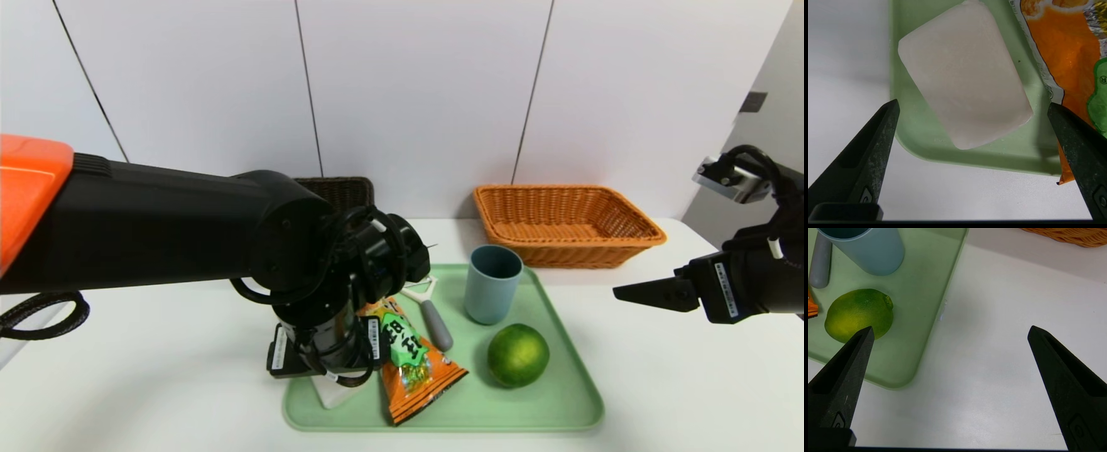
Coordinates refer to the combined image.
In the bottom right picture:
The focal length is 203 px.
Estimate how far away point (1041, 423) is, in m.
0.262
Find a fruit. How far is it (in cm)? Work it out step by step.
Pixel: (860, 313)
Opposite edges: (825, 319), (892, 311)
Apparent size = √((892 − 825)² + (319 − 311)²) = 67 px
Real size ≈ 7.9 cm
Depth = focal length × real size / apparent size = 203 × 7.9 / 67 = 23.9 cm
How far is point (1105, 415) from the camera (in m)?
0.063
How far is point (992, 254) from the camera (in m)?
0.282
